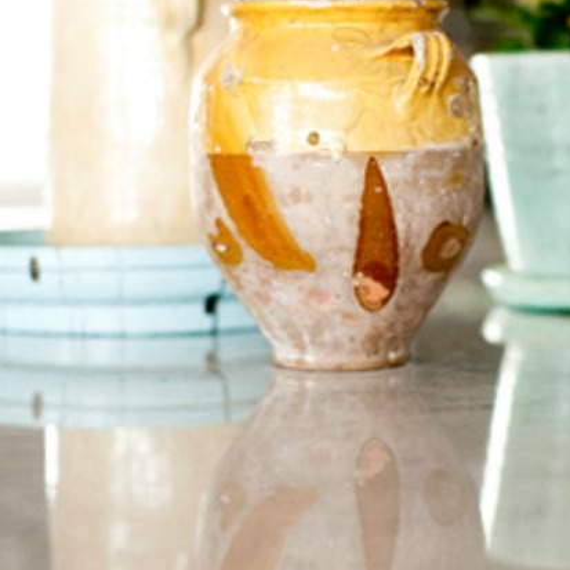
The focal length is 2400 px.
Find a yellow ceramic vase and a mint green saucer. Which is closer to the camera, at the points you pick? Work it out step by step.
Yellow ceramic vase: at (337, 171), depth: about 156.5 cm
Mint green saucer: at (561, 293), depth: about 195.1 cm
Compare the depths: 156.5 < 195.1
Answer: yellow ceramic vase
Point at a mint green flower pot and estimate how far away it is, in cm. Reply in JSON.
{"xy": [565, 174], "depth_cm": 195.3}
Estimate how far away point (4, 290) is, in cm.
178.4
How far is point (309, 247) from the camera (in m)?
1.577
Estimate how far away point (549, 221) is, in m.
1.963
